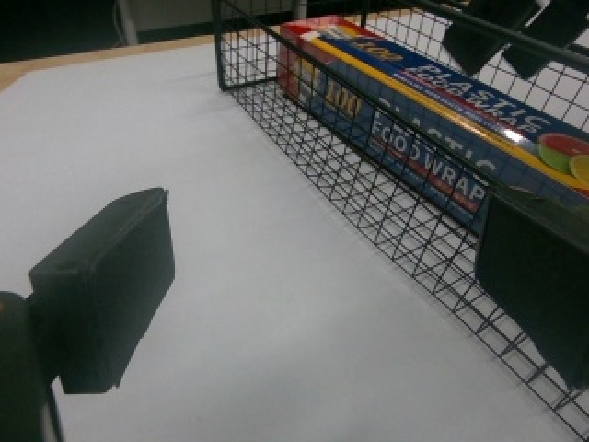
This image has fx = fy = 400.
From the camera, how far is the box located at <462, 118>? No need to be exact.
21 cm
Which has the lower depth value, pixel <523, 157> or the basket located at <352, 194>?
Pixel <523, 157>
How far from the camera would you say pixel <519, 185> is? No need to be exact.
19 cm
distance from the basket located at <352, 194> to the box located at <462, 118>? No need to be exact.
8 cm
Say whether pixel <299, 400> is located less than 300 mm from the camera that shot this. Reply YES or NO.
YES
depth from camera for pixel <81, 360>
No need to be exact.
7 cm
